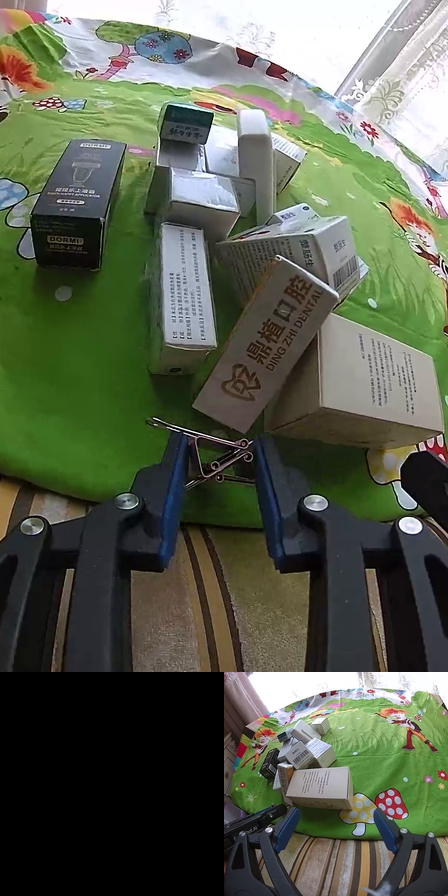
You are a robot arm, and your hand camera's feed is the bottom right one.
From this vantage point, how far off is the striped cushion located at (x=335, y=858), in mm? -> About 115 mm.
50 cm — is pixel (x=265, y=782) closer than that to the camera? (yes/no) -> Yes.
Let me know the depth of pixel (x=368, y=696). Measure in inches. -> About 14.5 in.
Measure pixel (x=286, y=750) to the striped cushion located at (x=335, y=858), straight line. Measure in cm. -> About 24.2 cm.
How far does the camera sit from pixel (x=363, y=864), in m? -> About 0.097 m.
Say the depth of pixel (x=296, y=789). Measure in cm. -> About 15.3 cm.
